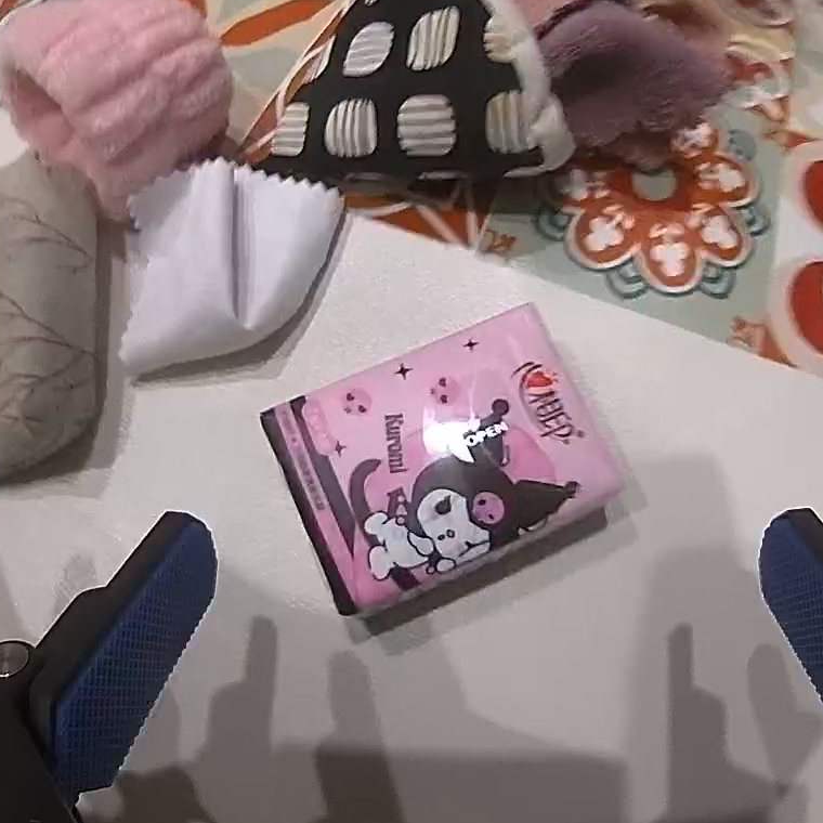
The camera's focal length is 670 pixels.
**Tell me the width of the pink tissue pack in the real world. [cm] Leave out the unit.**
6.9

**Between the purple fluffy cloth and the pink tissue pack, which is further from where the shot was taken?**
purple fluffy cloth

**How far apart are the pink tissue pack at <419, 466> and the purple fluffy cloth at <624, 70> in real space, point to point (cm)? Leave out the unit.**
11.8

